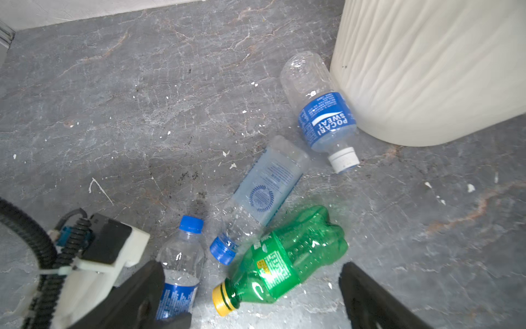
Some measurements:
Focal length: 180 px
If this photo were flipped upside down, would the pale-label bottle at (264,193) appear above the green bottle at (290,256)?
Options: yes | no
no

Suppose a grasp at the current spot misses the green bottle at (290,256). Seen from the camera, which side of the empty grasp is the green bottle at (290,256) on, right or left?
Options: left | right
right

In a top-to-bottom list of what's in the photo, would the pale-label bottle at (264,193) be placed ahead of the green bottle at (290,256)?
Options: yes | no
yes

